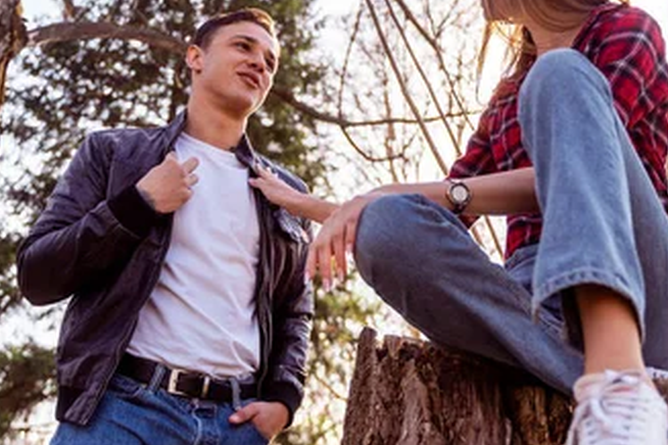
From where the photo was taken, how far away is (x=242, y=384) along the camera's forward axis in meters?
2.50

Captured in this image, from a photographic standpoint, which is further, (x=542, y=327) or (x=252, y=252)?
(x=252, y=252)

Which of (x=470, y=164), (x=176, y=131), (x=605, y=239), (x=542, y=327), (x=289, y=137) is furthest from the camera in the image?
(x=289, y=137)

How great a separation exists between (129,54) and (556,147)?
1067 centimetres

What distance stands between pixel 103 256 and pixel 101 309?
0.12 meters

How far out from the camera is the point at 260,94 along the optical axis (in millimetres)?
2806

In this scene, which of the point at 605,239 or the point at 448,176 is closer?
the point at 605,239

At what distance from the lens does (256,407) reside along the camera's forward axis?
2464 millimetres

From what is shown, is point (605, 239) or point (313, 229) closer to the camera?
point (605, 239)

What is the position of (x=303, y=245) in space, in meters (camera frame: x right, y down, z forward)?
(-0.08, 0.06, 2.75)

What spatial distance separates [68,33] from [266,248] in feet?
9.07

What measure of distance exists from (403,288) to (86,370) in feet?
2.80

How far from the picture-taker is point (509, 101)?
215 cm

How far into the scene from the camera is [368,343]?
2181mm

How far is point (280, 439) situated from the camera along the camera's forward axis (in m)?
11.2

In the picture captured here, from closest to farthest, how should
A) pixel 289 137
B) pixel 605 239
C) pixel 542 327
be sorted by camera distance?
pixel 605 239 → pixel 542 327 → pixel 289 137

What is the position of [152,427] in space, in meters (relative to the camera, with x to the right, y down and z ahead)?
(-0.39, 0.45, 2.33)

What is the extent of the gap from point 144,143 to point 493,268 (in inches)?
45.4

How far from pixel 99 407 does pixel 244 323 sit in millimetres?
397

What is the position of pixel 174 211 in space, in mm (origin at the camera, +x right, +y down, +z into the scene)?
(-372, -26, 2518)

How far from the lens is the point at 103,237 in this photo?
2361mm

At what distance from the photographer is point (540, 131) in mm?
1579

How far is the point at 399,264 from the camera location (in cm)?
182
